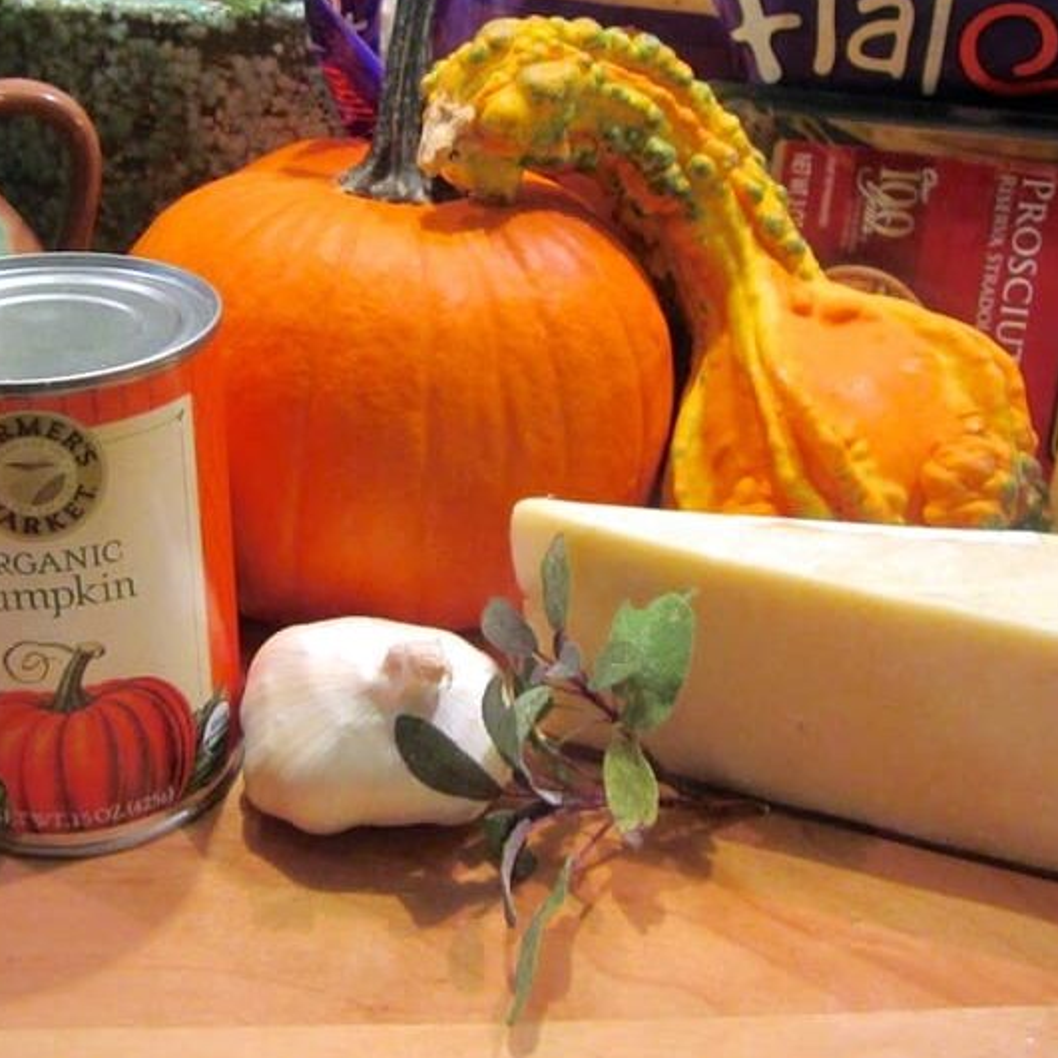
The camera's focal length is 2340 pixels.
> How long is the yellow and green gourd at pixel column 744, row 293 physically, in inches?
about 6.8 in
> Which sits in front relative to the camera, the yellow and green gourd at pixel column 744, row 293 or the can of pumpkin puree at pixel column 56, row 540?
the can of pumpkin puree
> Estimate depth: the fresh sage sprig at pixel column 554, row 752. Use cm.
about 50.7 cm
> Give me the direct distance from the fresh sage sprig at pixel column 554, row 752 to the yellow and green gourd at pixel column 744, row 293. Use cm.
about 13.9 cm
